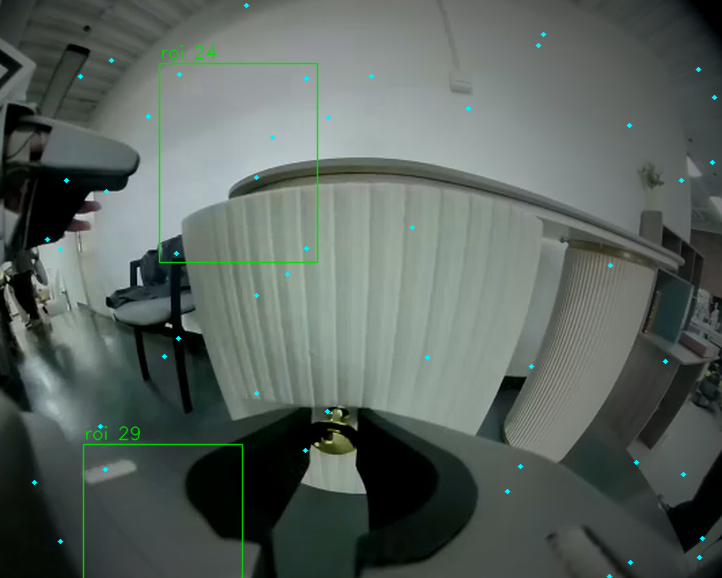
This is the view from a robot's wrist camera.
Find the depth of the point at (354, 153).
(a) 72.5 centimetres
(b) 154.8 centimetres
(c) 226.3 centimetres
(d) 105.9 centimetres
a
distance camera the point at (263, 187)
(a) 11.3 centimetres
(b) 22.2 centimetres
b
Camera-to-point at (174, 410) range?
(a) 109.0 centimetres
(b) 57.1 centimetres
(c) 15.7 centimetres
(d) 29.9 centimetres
b
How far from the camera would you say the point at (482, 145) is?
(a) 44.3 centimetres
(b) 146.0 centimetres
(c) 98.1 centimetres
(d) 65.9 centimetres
d
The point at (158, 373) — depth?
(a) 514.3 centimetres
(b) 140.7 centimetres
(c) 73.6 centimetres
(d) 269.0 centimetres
c
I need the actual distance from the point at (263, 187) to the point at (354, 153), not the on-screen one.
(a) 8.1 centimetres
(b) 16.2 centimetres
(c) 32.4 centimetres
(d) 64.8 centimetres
d
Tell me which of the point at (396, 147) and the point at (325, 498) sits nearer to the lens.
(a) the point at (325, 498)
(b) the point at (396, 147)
a
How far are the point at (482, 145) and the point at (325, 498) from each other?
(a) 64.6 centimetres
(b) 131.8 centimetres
b
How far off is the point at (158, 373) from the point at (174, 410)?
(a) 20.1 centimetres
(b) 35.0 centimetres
b
